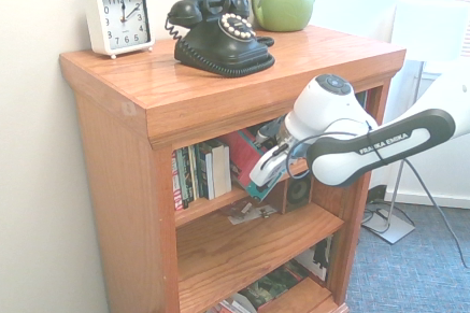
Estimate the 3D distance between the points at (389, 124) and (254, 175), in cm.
31.4
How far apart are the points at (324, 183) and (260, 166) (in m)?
0.16
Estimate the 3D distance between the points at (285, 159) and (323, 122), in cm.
12.0
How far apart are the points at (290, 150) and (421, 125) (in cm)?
29.0
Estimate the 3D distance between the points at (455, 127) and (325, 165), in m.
0.21
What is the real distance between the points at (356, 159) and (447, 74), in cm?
19.3
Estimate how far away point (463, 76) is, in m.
0.65
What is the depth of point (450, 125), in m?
0.65
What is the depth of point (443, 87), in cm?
66.5
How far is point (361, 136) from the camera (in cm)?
72.8
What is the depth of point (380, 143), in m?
0.70
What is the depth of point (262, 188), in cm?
103.8
